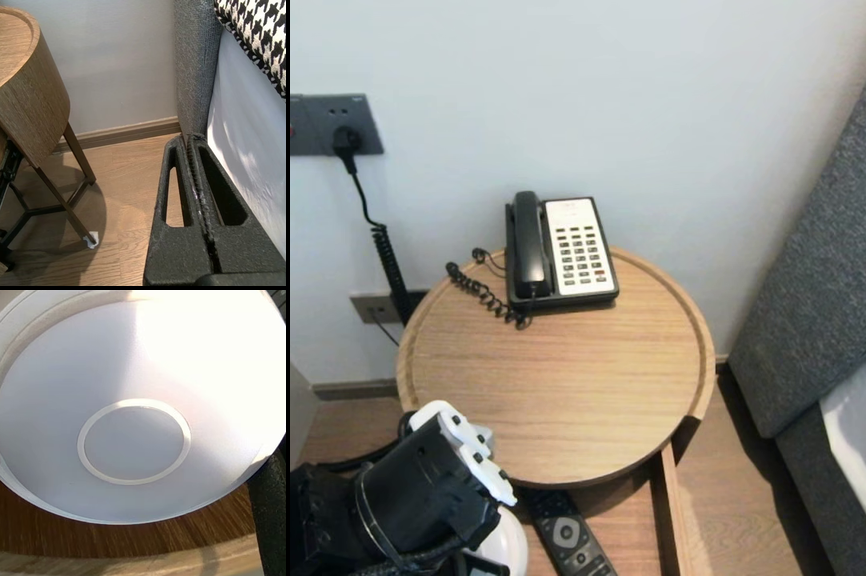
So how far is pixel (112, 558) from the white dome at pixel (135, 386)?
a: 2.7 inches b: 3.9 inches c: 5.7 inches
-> b
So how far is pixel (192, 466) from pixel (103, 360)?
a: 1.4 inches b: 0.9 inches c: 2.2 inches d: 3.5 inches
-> a
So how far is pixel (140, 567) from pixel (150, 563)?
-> 0.2 inches
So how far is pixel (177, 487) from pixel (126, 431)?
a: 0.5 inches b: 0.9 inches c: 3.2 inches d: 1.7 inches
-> b
